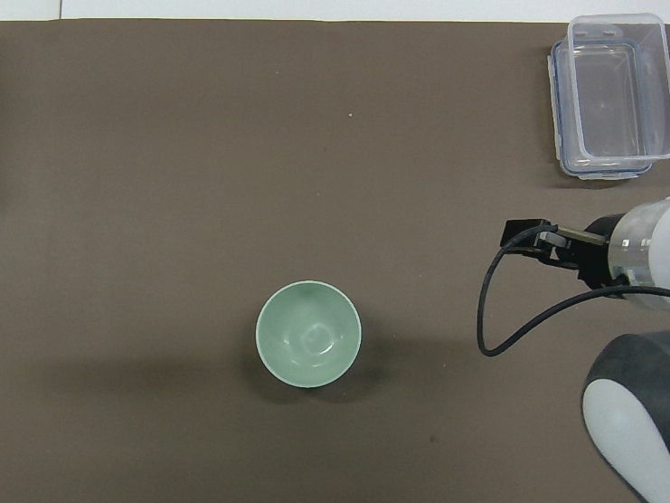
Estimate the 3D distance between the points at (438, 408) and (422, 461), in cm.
7.5
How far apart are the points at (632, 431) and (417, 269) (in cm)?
50.4
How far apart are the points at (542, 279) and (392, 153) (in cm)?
27.3
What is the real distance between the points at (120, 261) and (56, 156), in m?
0.18
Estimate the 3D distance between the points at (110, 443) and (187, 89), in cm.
50.8
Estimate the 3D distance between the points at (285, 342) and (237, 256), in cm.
13.9
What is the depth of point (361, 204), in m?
0.87
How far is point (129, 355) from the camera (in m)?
0.85
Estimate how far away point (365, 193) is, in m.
0.88
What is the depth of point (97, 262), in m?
0.86
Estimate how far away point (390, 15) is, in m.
0.91
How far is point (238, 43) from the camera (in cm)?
89.3
